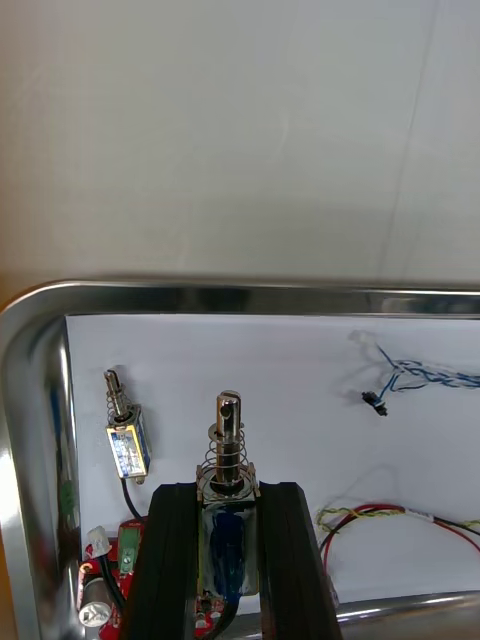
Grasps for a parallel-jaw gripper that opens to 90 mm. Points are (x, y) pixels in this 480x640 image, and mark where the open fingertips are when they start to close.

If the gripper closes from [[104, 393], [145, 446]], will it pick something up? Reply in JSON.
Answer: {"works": false, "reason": "too_narrow"}

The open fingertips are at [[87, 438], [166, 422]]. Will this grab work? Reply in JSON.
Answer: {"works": true}

